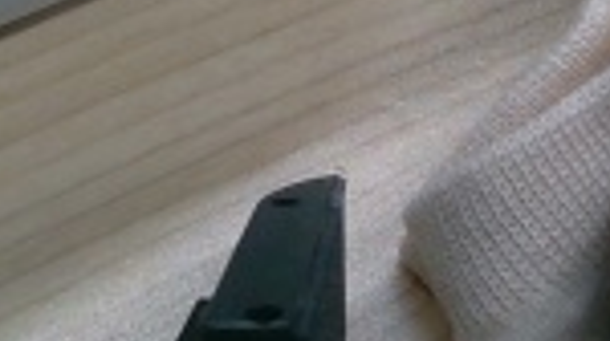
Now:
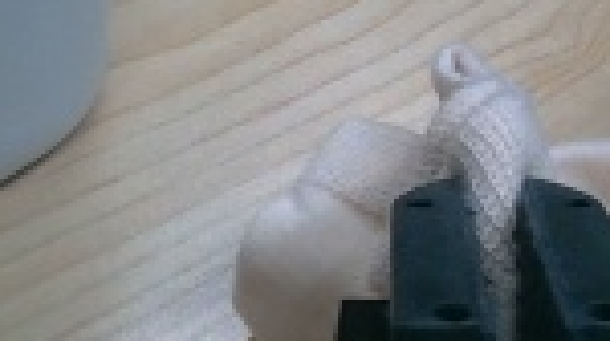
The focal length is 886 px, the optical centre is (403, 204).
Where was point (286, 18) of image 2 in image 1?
out of view
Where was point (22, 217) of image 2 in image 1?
out of view
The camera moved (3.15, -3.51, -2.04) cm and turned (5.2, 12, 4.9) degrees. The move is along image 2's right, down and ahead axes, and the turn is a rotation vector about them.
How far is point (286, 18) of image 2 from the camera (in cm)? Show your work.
In image 1: out of view, so can't triangulate
Estimated depth ≈ 22.4 cm
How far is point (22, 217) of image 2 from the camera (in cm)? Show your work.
In image 1: out of view, so can't triangulate
Estimated depth ≈ 17.1 cm
